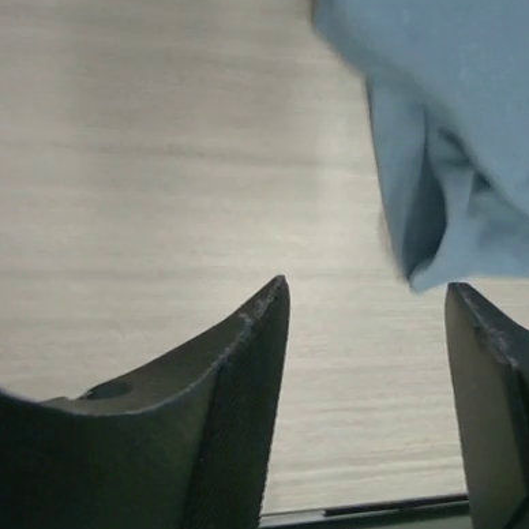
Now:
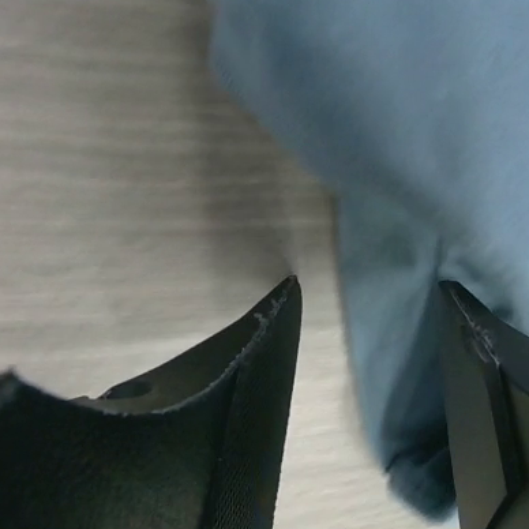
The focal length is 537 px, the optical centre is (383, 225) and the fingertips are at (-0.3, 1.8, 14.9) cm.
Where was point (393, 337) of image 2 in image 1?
[405, 178]
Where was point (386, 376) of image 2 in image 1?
[403, 207]
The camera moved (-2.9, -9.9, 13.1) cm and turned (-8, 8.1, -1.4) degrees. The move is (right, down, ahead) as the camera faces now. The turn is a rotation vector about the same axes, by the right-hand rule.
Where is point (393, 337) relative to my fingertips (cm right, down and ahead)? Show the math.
In image 1: (405, 178)
Lens distortion: small
With the camera's turn undone = (405, 178) rotated by (8, -8.1, 1.4) degrees = (331, 100)
Parallax in y = 100 - 337 = -237 px
Pixels from centre = 100 - 225 = -125 px
Depth = (focal length * move down - pixels from centre * move ahead) / parallax = (537 * (-9.9) - (-125) * 13.1) / (-237) = (-5316.3 - (-1637.5)) / (-237) = -3678.8 / (-237) = 15.5 cm
Right of the camera = (x - centre x) * depth / focal length = (393 - 383) * 15.5 / 537 = 0.3 cm
Down from the camera = (y - centre y) * depth / focal length = (337 - 225) * 15.5 / 537 = 3.2 cm
From the fingertips = (right, down, depth) - fingertips = (0.3, 3.2, 15.5) - (-0.3, 1.8, 14.9) = (0.6, 1.4, 0.6) cm
Is that point where the fingertips would close? maybe
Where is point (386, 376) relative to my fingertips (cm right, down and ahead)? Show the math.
In image 1: (403, 207)
Lens distortion: small
With the camera's turn undone = (403, 207) rotated by (8, -8.1, 1.4) degrees = (328, 130)
Parallax in y = 130 - 376 = -246 px
Pixels from centre = 130 - 225 = -95 px
Depth = (focal length * move down - pixels from centre * move ahead) / parallax = (537 * (-9.9) - (-95) * 13.1) / (-246) = (-5316.3 - (-1244.5)) / (-246) = -4071.8 / (-246) = 16.6 cm
Right of the camera = (x - centre x) * depth / focal length = (386 - 383) * 16.6 / 537 = 0.1 cm
Down from the camera = (y - centre y) * depth / focal length = (376 - 225) * 16.6 / 537 = 4.7 cm
From the fingertips = (right, down, depth) - fingertips = (0.1, 4.7, 16.6) - (-0.3, 1.8, 14.9) = (0.4, 2.9, 1.7) cm
Is that point where the fingertips would close? no
